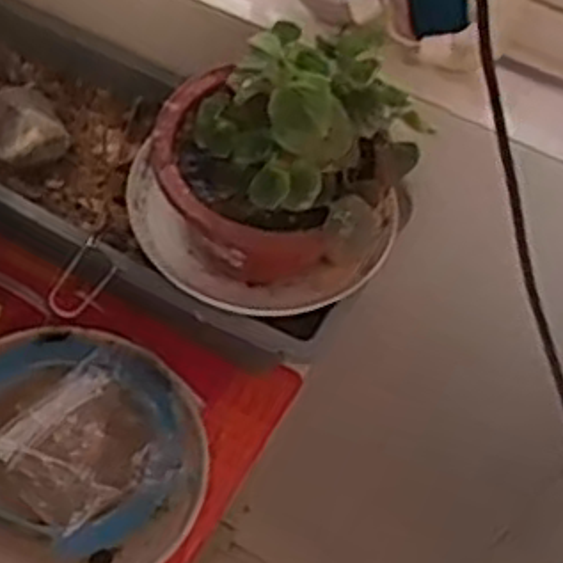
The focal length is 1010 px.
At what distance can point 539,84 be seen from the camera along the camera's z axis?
811 millimetres

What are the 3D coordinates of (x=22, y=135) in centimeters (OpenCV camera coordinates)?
(-20.2, -11.4, 77.7)

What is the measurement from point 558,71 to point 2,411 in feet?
1.661

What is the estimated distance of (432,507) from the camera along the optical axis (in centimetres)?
148.6

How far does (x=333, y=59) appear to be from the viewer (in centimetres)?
66.7

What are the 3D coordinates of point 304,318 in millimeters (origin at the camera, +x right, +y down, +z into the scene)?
(15, 27, 745)

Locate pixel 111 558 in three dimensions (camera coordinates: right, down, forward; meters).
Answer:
(-0.127, 0.207, 0.738)

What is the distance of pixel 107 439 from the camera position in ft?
2.483

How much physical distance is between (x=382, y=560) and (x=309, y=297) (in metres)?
0.870

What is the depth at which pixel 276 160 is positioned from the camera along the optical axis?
0.628 m

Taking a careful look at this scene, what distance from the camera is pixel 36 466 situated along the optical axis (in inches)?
29.27

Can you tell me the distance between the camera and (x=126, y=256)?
29.76 inches

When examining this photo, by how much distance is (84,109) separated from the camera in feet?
2.885

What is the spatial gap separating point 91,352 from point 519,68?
1.291 feet

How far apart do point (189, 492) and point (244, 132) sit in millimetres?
277

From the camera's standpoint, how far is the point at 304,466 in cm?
147.1
